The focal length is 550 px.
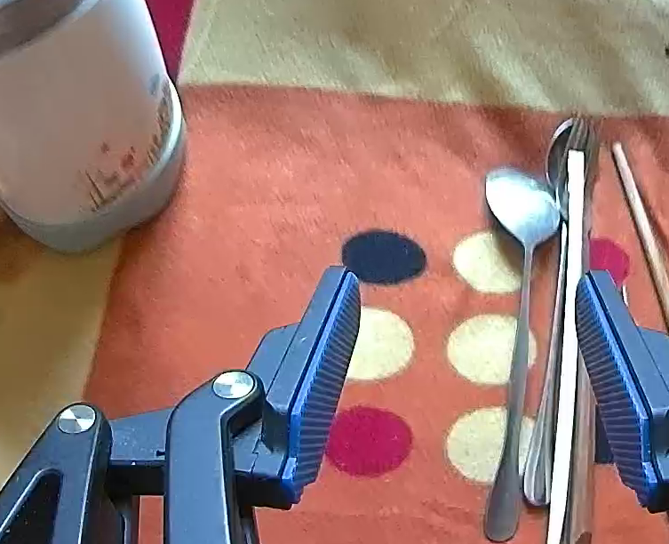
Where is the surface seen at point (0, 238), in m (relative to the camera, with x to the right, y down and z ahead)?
(-0.171, -0.006, 0.241)

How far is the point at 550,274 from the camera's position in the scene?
0.24 metres

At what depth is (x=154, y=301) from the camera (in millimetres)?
232

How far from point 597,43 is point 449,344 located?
18.8 cm

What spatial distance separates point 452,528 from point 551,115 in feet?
0.69

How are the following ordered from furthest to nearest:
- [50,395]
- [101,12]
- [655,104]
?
1. [655,104]
2. [50,395]
3. [101,12]

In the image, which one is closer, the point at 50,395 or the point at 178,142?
the point at 50,395

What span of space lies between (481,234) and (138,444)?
7.70 inches

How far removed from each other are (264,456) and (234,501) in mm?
13

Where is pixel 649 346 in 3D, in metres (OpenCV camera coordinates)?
(0.055, 0.016, 0.086)

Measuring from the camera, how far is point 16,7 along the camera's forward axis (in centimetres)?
13.9

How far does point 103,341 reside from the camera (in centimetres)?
22.4

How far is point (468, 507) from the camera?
19.7 cm

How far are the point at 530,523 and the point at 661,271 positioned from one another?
13.6cm

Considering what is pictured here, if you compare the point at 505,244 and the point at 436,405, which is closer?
the point at 436,405

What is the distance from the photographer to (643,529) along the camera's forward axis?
0.19 meters

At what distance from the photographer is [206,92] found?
0.900ft

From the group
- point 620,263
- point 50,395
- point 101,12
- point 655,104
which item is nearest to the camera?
point 101,12

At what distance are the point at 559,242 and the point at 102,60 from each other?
0.695 feet

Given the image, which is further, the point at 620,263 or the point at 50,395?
the point at 620,263

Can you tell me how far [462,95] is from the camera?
268mm

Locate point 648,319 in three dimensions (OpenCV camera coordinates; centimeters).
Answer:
(14.3, 2.8, 22.5)

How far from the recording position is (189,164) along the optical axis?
26.2 cm
